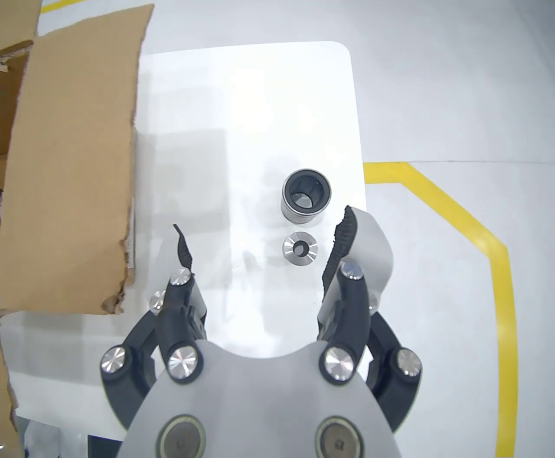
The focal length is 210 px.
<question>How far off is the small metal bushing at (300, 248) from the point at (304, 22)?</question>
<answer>1405 millimeters</answer>
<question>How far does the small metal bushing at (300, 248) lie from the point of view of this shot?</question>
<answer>232 millimeters</answer>
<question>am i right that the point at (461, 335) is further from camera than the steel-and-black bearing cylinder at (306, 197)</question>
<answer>yep</answer>
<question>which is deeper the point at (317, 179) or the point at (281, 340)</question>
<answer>the point at (281, 340)</answer>
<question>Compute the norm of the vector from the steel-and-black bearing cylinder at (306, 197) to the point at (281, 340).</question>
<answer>191 millimeters</answer>
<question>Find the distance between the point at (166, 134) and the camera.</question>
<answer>312 millimeters</answer>
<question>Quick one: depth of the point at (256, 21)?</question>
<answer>1081 millimeters</answer>
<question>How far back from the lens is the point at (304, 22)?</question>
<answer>1059 millimeters</answer>
